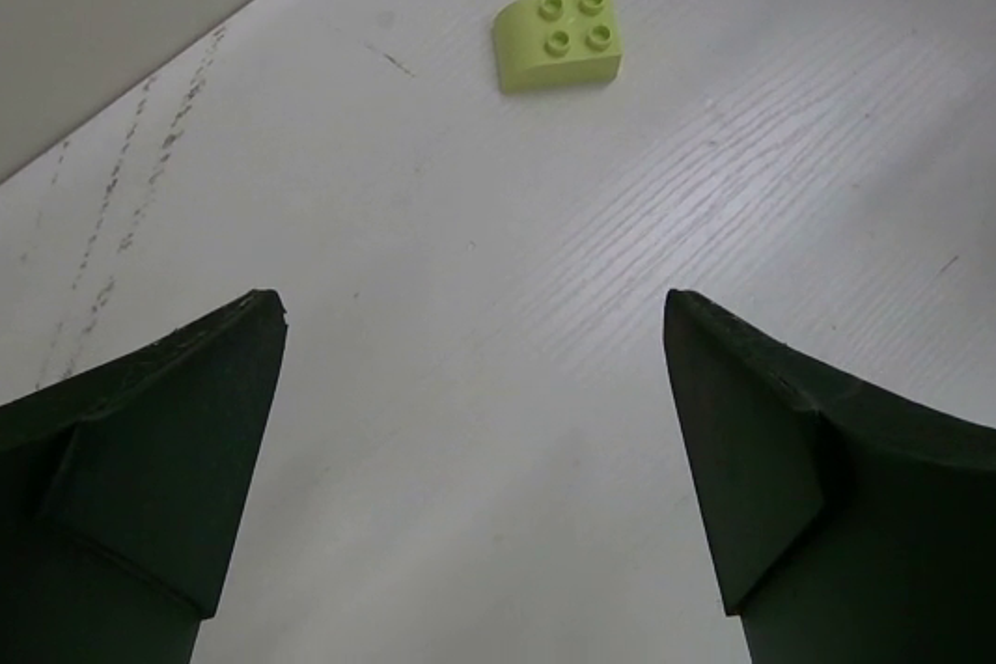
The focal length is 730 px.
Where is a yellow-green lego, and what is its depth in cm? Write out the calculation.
Location: (554, 38)
Opposite edges: (494, 47), (618, 32)
Size in the image = sqrt((618 - 494)^2 + (47 - 32)^2) = 125 px
Actual size ≈ 5.0 cm
Distance from the camera = focal length * actual size / size in the image = 730 * 5.0 / 125 = 29.2 cm
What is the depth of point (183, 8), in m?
0.290
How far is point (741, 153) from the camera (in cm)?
28.9
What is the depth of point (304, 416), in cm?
26.5
